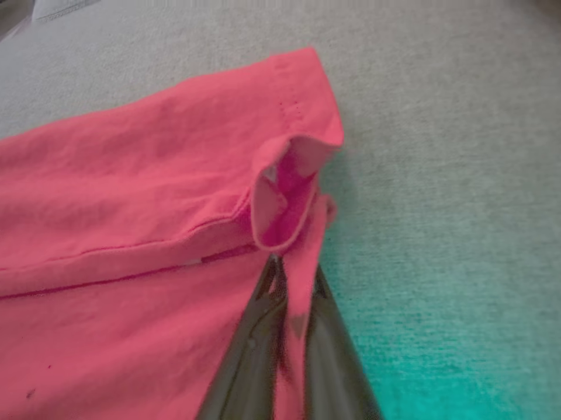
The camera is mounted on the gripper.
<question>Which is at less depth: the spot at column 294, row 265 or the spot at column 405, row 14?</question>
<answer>The nearer to the camera, of the spot at column 294, row 265 and the spot at column 405, row 14, is the spot at column 294, row 265.</answer>
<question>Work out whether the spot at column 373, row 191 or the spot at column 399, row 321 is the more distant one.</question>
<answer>Of the spot at column 373, row 191 and the spot at column 399, row 321, the camera is farther from the spot at column 373, row 191.</answer>
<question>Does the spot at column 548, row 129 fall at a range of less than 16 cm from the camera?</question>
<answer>yes</answer>
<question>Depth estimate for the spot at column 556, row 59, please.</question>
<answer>Seen from the camera, the spot at column 556, row 59 lies at a depth of 11.8 cm.</answer>
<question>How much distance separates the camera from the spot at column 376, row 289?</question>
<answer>In this image, the depth of the spot at column 376, row 289 is roughly 9.3 cm.</answer>
